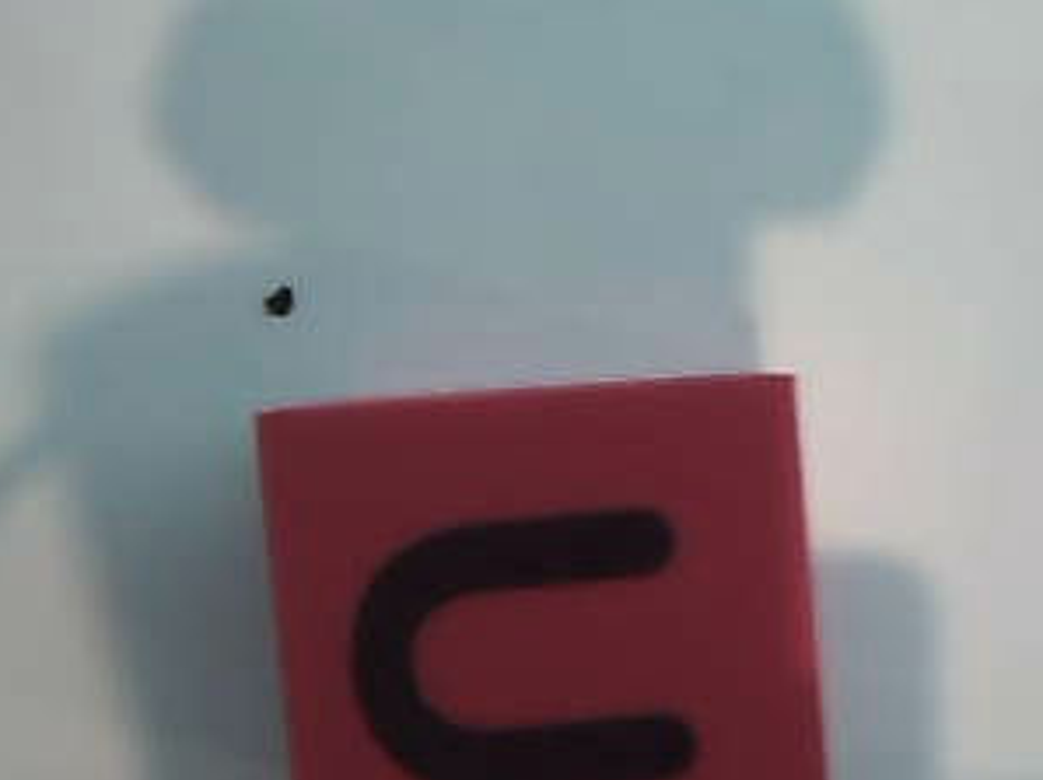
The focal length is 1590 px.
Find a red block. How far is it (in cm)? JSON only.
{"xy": [540, 589], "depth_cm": 14.8}
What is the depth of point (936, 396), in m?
0.197
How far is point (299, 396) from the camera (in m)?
0.195
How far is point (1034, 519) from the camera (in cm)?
19.8
